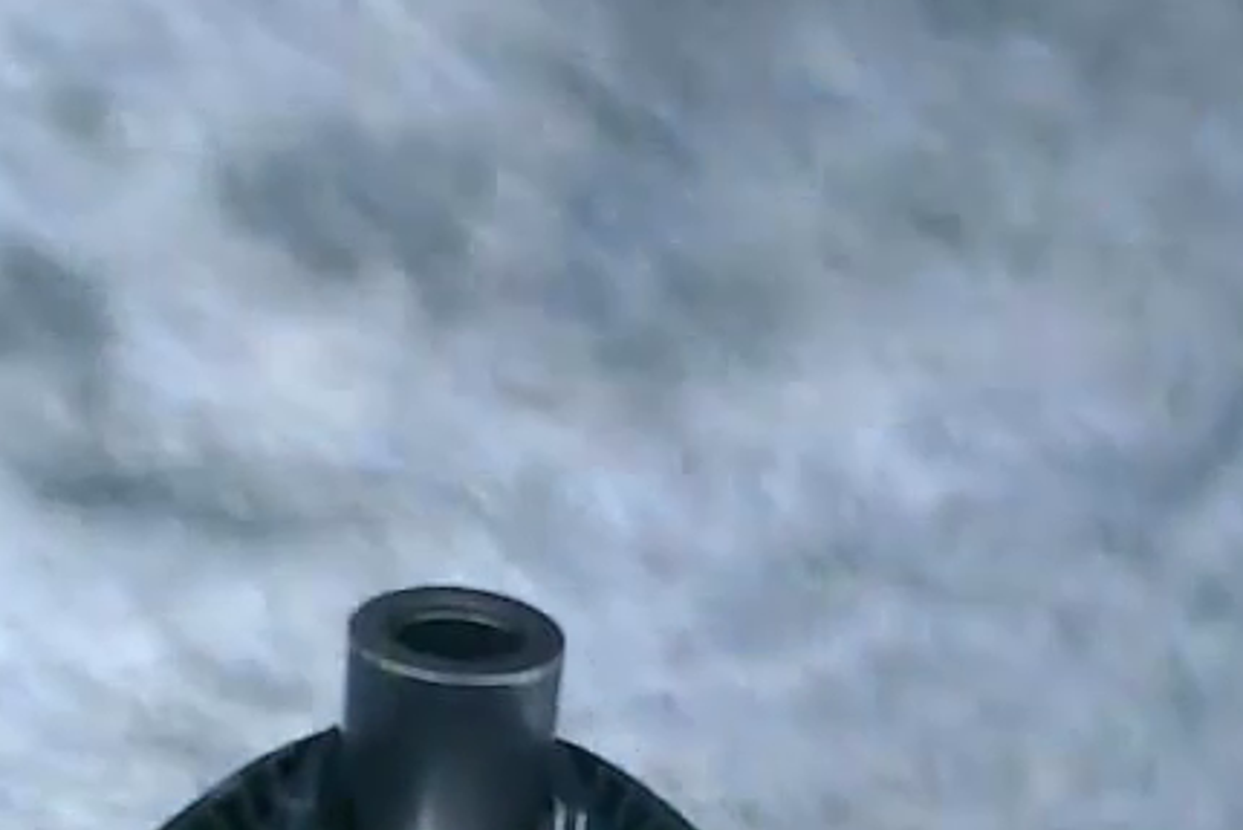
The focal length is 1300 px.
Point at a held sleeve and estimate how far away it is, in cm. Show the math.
Position in the image: (449, 744)
Endpoints: (342, 795), (580, 825)
Span in the image = √((580 - 342)² + (825 - 795)²) = 240 px
Actual span ≈ 2.1 cm
Depth = focal length × actual span / span in the image = 1300 × 2.1 / 240 = 11.4 cm
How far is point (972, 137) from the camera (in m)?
0.138
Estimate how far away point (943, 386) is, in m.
0.154
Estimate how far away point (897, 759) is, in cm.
18.4
